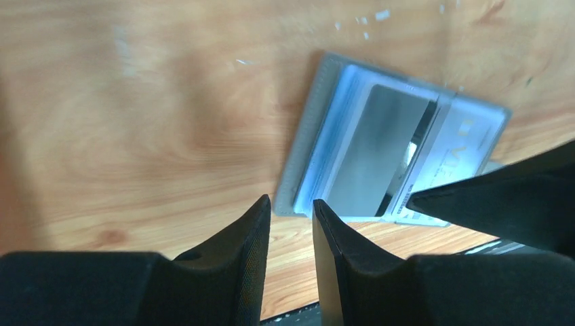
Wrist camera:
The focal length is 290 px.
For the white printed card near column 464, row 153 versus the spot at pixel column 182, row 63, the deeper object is the white printed card near column 464, row 153.
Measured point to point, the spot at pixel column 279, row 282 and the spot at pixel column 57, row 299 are 21.0 cm apart.
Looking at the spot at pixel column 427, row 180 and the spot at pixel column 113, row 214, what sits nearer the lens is the spot at pixel column 113, row 214.
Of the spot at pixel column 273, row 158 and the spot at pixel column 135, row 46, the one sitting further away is the spot at pixel column 273, row 158.
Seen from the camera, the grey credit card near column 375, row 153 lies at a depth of 18.5 cm.
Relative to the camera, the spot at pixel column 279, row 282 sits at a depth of 22.5 cm.
